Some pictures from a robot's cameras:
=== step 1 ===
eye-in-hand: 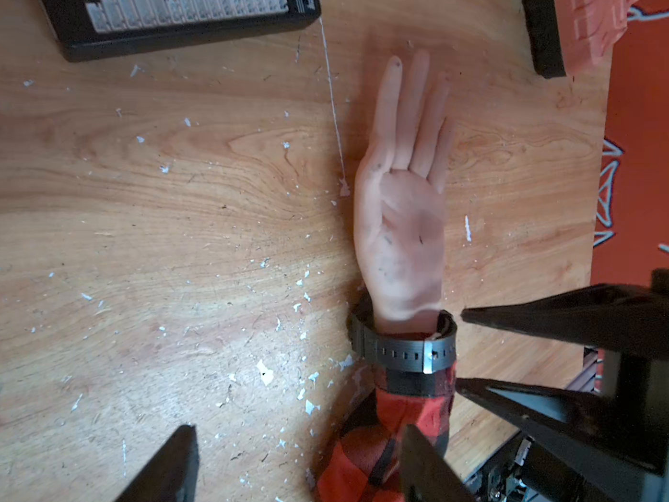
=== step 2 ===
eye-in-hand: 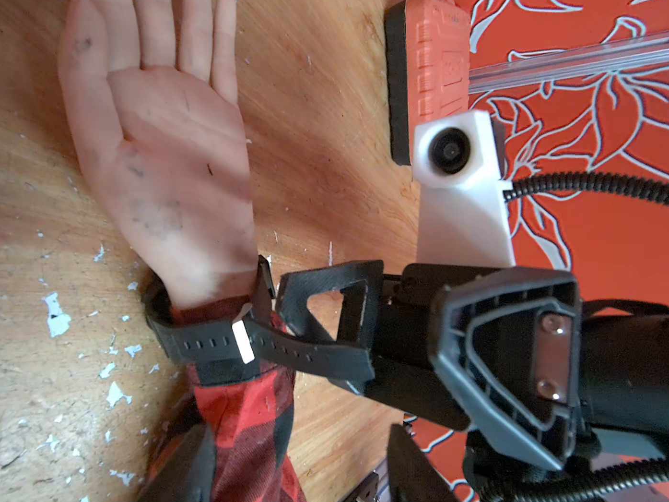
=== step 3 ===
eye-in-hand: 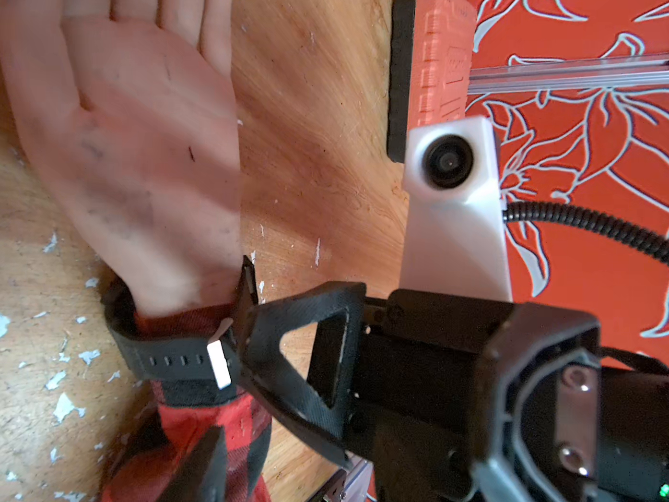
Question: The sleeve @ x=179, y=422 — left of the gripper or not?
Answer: yes

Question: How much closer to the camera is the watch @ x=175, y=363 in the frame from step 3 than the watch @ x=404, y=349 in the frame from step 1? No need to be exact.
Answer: 10 cm

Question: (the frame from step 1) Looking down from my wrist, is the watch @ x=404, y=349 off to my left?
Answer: no

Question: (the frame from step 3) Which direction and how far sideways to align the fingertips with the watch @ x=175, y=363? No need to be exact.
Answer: 5 cm left

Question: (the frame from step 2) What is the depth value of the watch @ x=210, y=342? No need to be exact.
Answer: 16 cm

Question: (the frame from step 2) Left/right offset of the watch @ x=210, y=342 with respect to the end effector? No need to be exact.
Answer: 4 cm left

